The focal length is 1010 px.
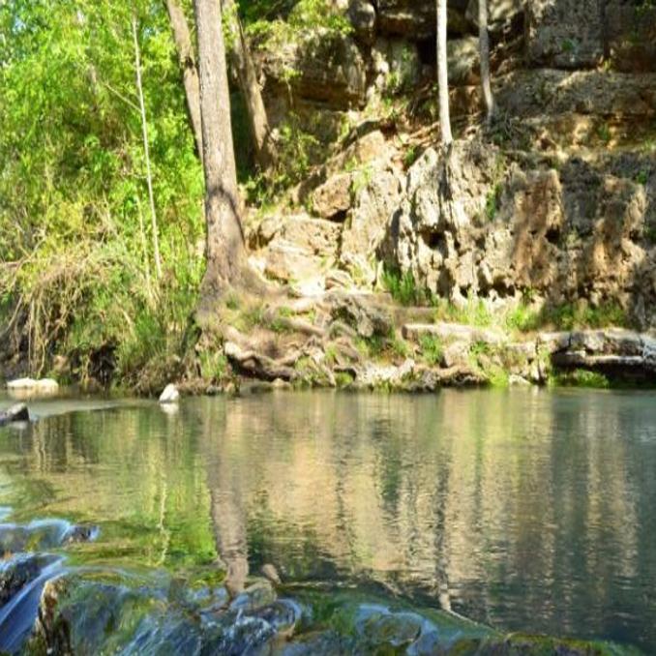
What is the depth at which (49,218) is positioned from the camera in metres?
18.1

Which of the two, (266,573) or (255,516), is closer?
(266,573)

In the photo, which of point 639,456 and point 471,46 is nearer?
point 639,456

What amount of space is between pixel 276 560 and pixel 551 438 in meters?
4.63

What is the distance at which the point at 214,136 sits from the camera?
679 inches

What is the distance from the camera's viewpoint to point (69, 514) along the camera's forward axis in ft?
19.7

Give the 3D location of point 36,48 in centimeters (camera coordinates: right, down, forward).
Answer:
(-624, -597, 2159)

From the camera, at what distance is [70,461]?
8164 millimetres

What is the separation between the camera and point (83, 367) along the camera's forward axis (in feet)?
56.0

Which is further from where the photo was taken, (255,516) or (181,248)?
(181,248)

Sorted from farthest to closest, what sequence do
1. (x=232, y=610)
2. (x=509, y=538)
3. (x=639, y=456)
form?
(x=639, y=456), (x=509, y=538), (x=232, y=610)

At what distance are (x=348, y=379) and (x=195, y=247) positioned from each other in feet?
17.5

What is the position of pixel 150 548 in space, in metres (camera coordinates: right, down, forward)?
(-0.91, 1.13, 5.20)

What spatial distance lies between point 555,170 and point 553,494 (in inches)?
491

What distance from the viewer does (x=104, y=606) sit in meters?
4.34

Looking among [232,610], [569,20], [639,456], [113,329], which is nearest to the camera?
[232,610]

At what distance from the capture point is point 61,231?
1823cm

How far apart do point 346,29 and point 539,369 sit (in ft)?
37.4

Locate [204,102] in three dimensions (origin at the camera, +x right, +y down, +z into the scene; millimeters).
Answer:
(-2117, -3878, 17328)

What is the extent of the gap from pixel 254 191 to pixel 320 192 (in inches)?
101

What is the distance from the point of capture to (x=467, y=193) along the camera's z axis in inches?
717

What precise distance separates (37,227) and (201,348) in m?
5.18

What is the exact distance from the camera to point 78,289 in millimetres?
16766
